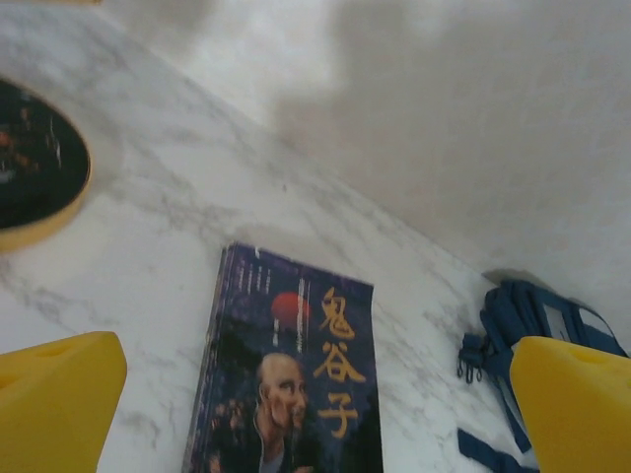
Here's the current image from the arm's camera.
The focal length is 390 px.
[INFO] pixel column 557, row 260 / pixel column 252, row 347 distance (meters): 0.557
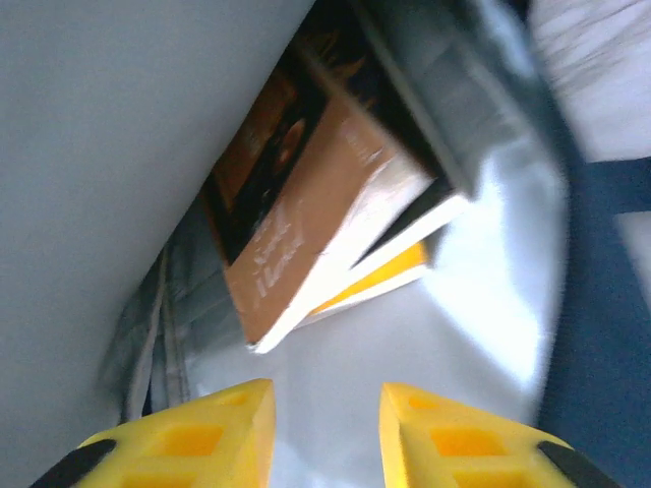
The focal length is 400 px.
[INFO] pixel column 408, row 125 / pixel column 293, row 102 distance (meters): 0.080
